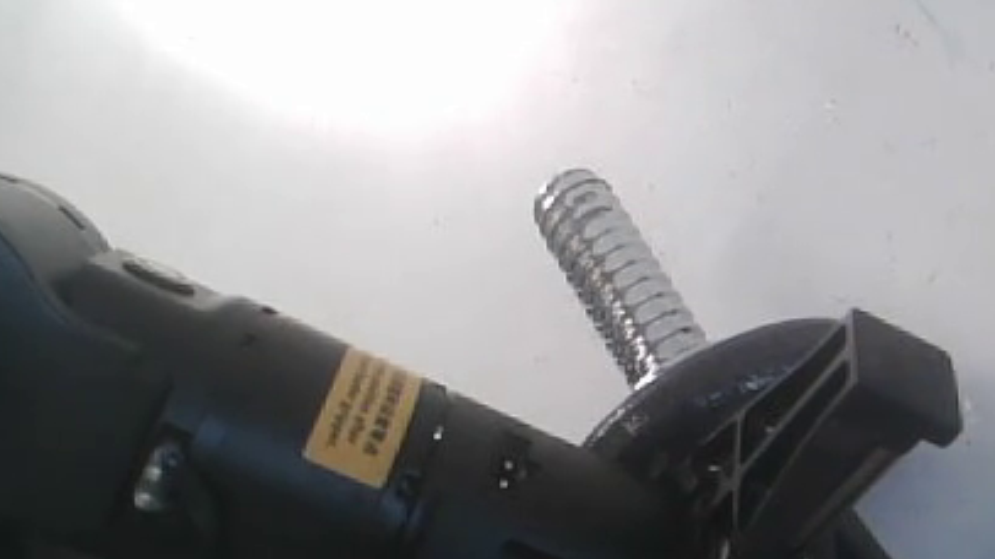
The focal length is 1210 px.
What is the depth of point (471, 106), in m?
0.467
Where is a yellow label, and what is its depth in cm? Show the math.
Location: (359, 415)
Opposite edges: (325, 402), (404, 435)
Size in pixels = √((404 - 325)² + (435 - 402)²) = 86 px
True size ≈ 1.5 cm
Depth = focal length · true size / size in pixels = 1210 · 1.5 / 86 = 21.1 cm
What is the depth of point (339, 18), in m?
0.527
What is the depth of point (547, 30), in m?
0.443
